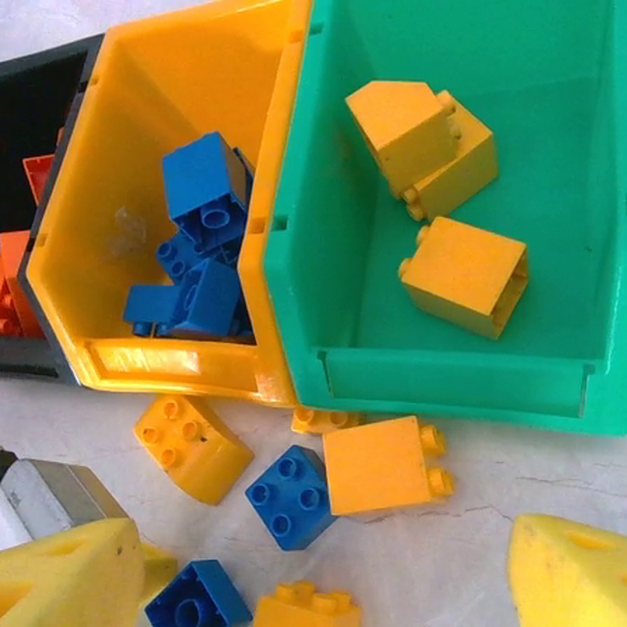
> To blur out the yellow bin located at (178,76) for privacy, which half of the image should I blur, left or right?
left
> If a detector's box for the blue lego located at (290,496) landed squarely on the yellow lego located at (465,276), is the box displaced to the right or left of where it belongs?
right
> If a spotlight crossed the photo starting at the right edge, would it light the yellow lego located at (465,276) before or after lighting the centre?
before
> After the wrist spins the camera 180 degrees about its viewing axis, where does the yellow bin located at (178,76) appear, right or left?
right
